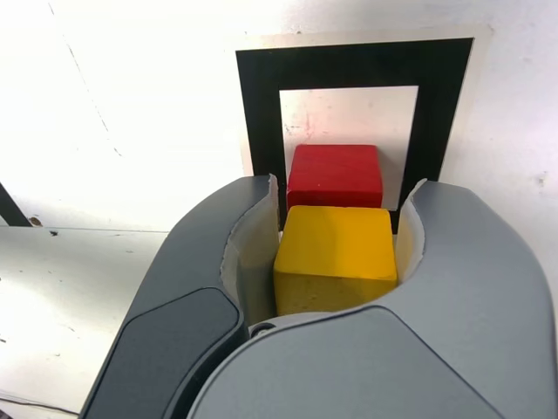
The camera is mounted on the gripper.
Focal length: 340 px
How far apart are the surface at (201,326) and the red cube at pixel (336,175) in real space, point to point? 99 millimetres.
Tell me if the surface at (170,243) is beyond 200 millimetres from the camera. No.
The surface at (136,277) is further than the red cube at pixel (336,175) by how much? 114 millimetres.
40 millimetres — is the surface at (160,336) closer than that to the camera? No.
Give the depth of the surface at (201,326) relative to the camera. 68 millimetres.
